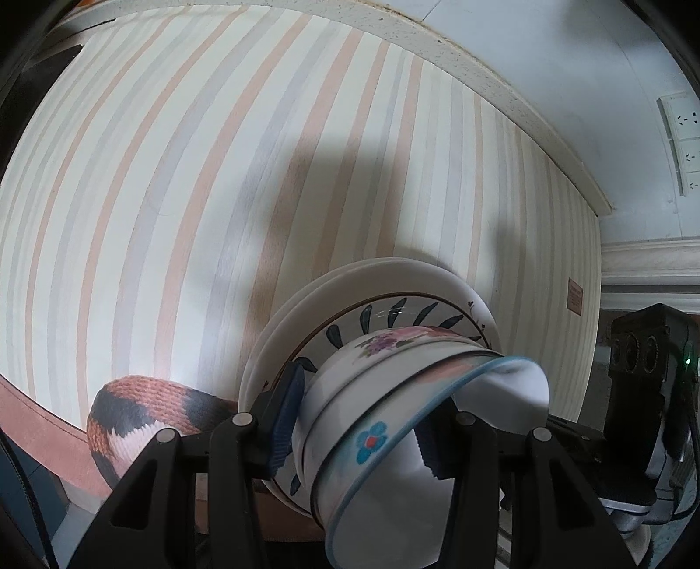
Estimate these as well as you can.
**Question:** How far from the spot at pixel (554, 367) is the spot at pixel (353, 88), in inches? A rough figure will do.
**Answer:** Estimated: 18 inches.

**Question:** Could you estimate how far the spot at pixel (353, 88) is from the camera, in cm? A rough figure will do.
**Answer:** Roughly 20 centimetres from the viewpoint.

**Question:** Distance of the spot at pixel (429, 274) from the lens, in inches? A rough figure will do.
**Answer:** The depth is 7 inches.

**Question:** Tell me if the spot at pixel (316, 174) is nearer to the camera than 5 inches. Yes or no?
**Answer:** No.

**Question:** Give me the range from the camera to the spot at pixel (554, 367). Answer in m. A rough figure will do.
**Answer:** Estimated at 0.31 metres.

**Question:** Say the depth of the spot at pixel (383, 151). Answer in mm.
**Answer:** Roughly 207 millimetres.

